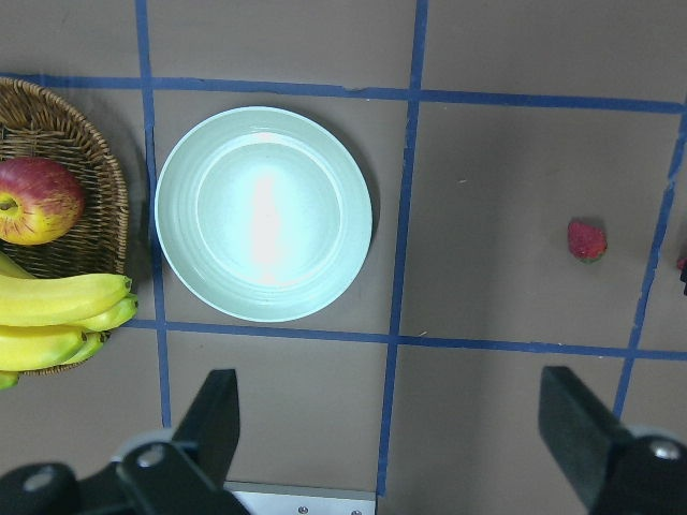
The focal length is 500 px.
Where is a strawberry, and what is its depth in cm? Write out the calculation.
Location: (587, 244)
Opposite edges: (587, 224), (587, 262)
Size in the image = 262 − 224 = 38 px
Actual size ≈ 3.4 cm
Distance = focal length × actual size ÷ size in the image = 500 × 3.4 ÷ 38 = 44.7 cm
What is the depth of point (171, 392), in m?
0.540
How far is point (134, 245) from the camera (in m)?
0.493
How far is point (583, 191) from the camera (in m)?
0.461
